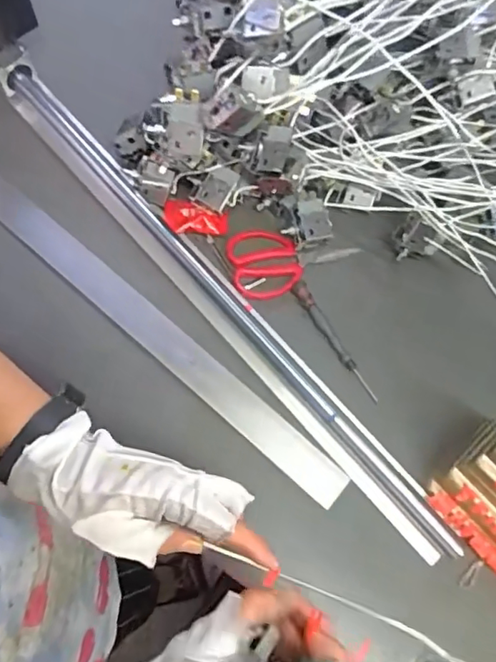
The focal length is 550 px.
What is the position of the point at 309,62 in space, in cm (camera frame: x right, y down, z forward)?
(5.6, -24.7, 51.6)

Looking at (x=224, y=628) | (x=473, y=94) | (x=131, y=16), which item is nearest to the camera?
(x=224, y=628)

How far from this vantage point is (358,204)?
602mm

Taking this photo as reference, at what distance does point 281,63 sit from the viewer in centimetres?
51.3

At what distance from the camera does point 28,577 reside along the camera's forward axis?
348 mm

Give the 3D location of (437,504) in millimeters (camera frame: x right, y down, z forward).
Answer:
(173, 160, 514)

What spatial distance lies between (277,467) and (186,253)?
9.01 inches

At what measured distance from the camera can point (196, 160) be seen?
53.1cm

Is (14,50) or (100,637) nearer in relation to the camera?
(100,637)

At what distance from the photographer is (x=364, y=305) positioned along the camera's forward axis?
24.34 inches

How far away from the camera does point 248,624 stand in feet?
0.984

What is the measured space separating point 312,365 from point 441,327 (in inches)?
6.08

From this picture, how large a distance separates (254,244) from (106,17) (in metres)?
0.395

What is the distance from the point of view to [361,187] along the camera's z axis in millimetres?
595

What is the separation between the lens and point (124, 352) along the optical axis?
1.804ft

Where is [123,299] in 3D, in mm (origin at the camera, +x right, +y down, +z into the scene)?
(-128, -32, 560)

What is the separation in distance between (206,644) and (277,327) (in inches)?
12.98

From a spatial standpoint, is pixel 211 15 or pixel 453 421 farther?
pixel 453 421

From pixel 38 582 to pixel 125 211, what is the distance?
1.197ft

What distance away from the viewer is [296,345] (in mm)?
564

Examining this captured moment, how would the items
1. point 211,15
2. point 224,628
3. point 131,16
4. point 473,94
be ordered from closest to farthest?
1. point 224,628
2. point 211,15
3. point 473,94
4. point 131,16

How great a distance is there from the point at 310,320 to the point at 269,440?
0.134m

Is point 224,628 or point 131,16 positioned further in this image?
point 131,16
